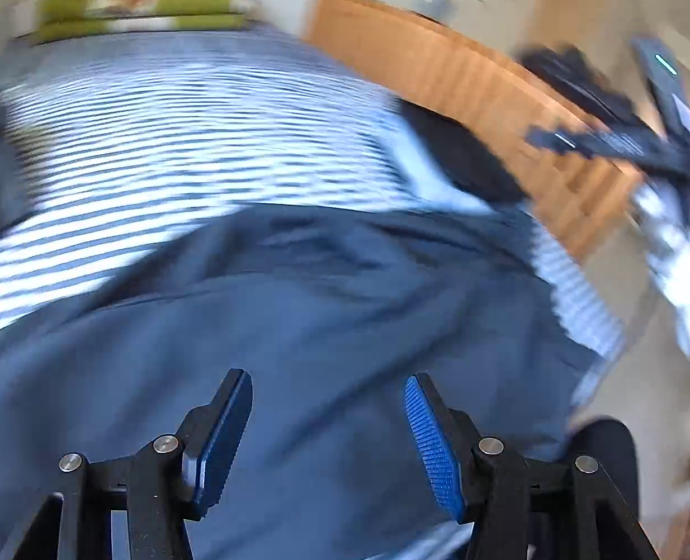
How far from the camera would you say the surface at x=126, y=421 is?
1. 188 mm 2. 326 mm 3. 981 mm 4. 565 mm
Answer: 1
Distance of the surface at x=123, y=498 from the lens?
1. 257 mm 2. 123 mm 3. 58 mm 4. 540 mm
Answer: 3
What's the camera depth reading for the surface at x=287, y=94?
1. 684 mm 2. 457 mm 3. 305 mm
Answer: 1
